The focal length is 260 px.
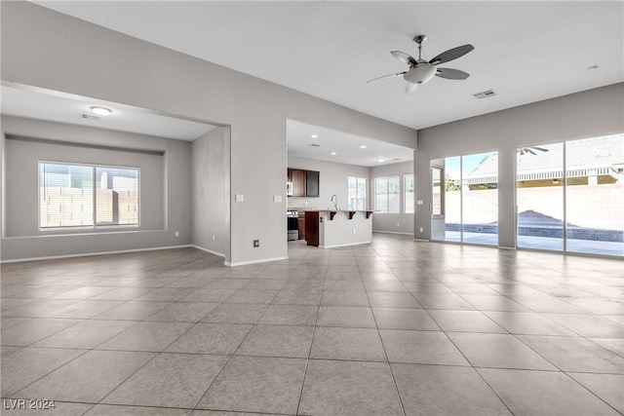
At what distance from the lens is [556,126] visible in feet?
19.1

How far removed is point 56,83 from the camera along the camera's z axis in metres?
3.07

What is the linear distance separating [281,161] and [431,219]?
5221mm

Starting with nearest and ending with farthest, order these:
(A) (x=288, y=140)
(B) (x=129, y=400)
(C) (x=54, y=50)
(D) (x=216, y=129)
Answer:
(B) (x=129, y=400) < (C) (x=54, y=50) < (D) (x=216, y=129) < (A) (x=288, y=140)

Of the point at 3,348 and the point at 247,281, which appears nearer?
the point at 3,348

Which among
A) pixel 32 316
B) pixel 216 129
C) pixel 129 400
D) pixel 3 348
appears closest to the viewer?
pixel 129 400

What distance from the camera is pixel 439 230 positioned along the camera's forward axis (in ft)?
26.1

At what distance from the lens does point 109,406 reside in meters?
1.35

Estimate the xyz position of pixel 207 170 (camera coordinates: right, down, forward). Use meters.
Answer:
(-2.63, -0.93, 6.61)

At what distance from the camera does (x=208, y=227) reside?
6.60m

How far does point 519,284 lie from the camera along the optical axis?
3512 millimetres

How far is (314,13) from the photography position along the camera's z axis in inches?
126

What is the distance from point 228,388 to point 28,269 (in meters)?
5.41

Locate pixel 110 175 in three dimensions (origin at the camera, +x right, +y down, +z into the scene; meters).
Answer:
(-5.12, -0.82, 6.70)

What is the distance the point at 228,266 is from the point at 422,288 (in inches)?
124

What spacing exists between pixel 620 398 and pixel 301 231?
8.26 m

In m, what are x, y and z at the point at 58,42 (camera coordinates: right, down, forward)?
(-2.99, -1.96, 3.11)

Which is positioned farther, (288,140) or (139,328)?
(288,140)

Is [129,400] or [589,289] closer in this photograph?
[129,400]

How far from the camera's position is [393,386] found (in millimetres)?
1513

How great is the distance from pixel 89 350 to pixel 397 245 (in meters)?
6.72

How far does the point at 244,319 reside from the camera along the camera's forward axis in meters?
2.46

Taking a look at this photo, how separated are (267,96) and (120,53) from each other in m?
2.23
